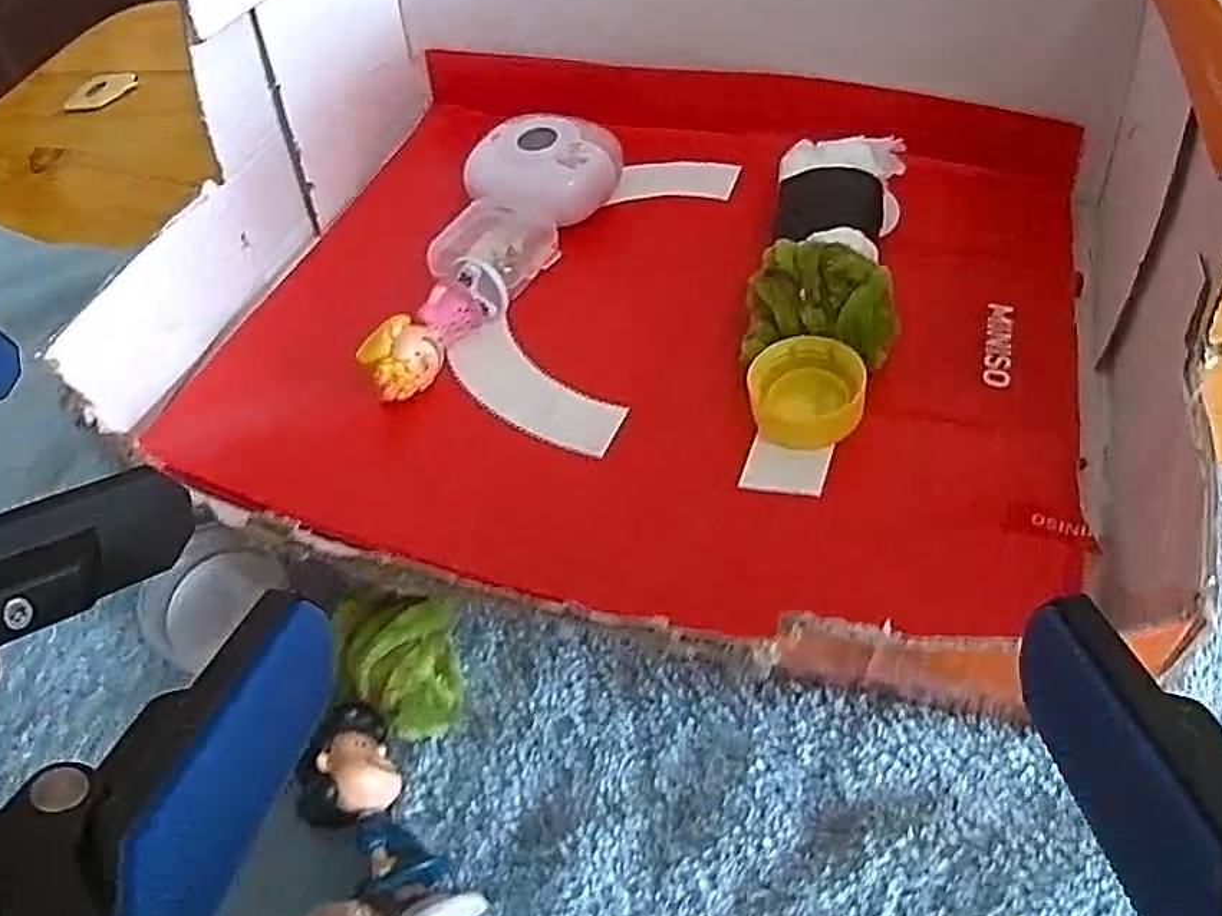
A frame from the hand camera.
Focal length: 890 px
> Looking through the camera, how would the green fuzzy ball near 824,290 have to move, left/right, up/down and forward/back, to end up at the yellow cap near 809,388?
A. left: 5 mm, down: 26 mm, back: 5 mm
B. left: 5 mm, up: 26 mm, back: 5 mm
A
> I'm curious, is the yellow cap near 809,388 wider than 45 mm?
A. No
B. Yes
A
